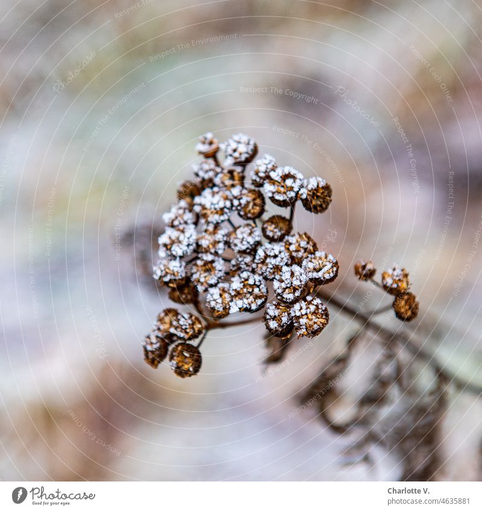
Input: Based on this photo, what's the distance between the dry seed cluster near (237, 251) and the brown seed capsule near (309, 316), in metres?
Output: About 0.020 m.
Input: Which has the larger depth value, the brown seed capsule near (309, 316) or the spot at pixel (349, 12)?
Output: The spot at pixel (349, 12).
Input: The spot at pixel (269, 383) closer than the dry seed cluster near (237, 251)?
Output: No.
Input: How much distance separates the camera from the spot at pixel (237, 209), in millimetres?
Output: About 106 mm.
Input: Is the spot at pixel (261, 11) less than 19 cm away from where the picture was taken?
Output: Yes.
